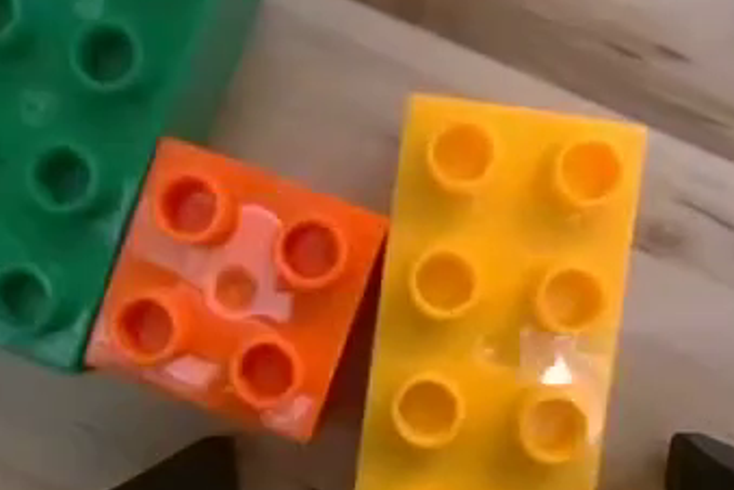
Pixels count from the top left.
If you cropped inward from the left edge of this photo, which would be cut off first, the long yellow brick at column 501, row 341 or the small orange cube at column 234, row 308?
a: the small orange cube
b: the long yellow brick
a
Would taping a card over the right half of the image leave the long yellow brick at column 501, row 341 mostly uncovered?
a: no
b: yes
a
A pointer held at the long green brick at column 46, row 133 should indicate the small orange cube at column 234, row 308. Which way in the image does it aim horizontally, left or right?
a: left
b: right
b
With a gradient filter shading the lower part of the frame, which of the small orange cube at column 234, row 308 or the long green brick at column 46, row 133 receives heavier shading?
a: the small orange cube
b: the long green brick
a
